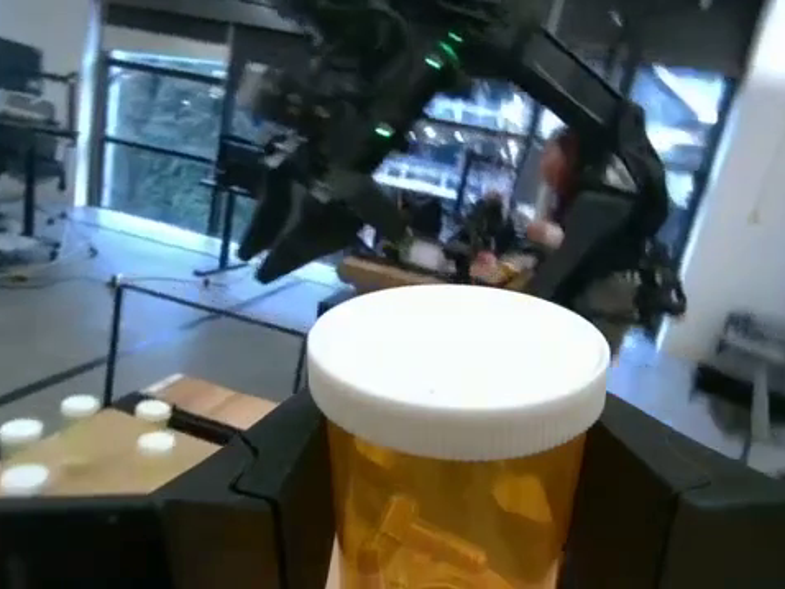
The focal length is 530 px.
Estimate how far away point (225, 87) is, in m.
4.292
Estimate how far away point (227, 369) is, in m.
2.793
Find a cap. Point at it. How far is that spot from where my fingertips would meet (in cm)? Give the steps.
Where the fingertips would meet: pixel (437, 393), depth: about 11.0 cm
Cap: pixel (457, 368), depth: about 7.4 cm
Forward = object depth - fingertip depth = 7.4 - 11.0 = -3.6 cm
Right of the fingertips: about 0.0 cm
Down from the fingertips: about -1.0 cm
Straight-line distance = sqrt(forward^2 + right^2 + down^2) = sqrt((-3.6)^2 + 0.0^2 + (-1.0)^2) = 3.7 cm
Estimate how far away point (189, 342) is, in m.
3.045
